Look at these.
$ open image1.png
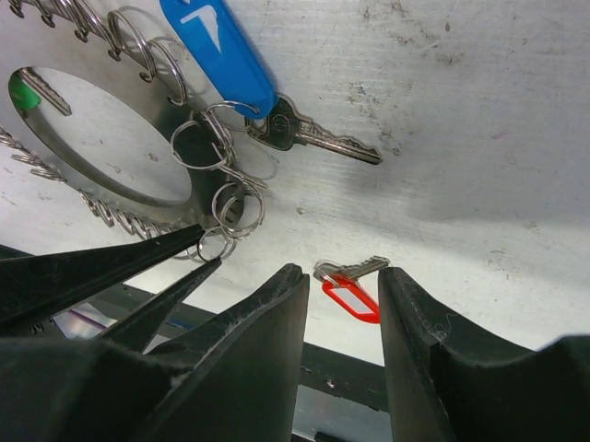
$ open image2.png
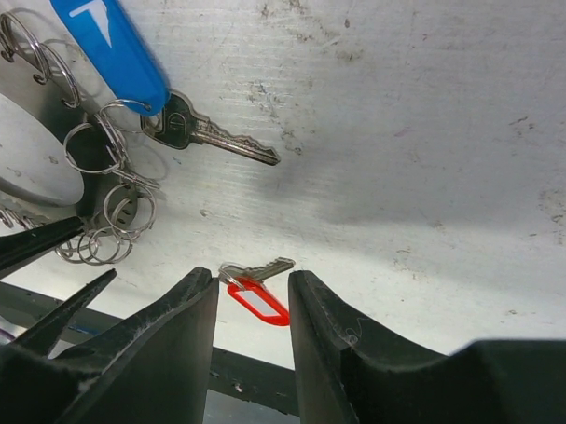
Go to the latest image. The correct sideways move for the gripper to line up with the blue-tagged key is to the left.
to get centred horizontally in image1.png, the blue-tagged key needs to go right.
